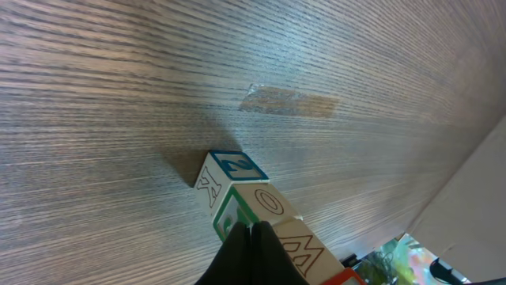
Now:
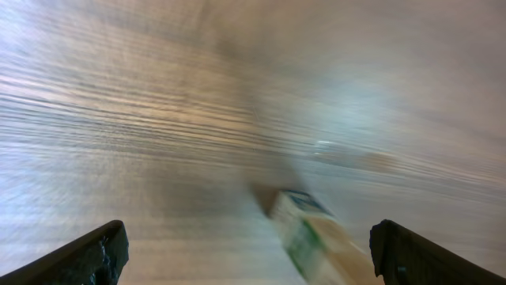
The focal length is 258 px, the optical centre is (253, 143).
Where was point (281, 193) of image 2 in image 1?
[207, 156]
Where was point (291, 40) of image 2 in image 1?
out of view
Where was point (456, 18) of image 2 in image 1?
out of view
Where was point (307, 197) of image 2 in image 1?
[241, 155]
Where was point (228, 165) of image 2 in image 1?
[125, 128]
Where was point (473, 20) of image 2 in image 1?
out of view
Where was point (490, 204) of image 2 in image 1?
[412, 135]
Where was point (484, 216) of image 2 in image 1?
[406, 146]
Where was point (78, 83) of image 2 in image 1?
out of view
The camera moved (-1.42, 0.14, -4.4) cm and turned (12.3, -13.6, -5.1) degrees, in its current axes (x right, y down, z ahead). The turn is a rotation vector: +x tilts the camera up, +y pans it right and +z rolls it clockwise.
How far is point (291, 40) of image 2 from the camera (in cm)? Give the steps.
Same point in image 1: out of view, so can't triangulate
Depth ≈ 15.9 cm
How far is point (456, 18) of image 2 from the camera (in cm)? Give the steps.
Same point in image 1: out of view, so can't triangulate
Depth ≈ 19.3 cm
